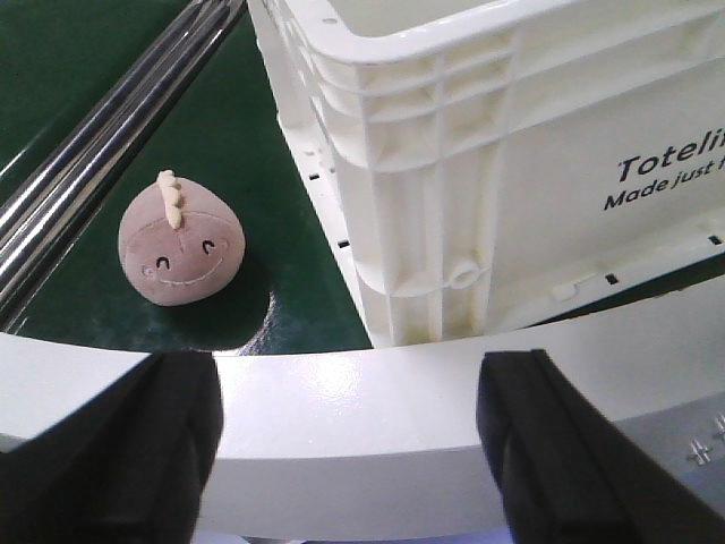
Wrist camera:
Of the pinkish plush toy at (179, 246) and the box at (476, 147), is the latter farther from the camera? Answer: nope
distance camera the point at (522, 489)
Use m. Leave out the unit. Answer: 0.085
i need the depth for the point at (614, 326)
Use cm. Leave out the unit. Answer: 31.0
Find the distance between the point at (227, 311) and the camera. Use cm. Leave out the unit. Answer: 39.7
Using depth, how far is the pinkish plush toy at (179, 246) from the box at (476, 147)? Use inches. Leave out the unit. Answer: 8.2
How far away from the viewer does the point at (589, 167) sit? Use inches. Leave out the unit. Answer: 10.8
